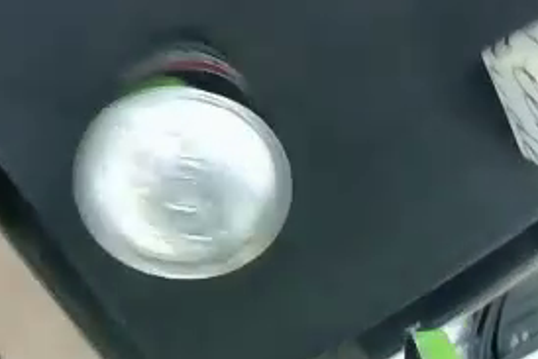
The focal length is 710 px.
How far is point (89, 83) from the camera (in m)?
0.292
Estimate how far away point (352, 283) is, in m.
0.318
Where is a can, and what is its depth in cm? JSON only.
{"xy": [183, 169], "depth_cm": 18.2}
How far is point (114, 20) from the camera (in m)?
0.285
